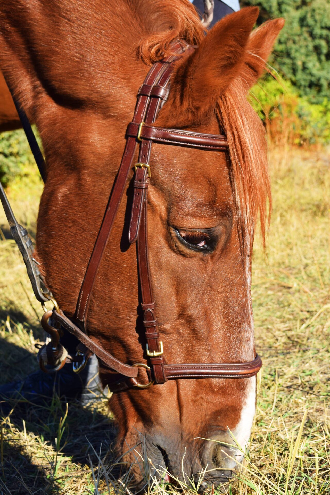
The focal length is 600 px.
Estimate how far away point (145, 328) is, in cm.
86.0
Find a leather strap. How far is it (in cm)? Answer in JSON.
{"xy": [117, 191], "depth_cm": 83.9}
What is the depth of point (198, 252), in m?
0.84
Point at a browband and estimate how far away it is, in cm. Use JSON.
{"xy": [176, 137], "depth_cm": 82.2}
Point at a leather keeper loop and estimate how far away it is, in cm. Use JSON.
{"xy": [153, 91], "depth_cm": 82.4}
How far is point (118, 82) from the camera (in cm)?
84.7
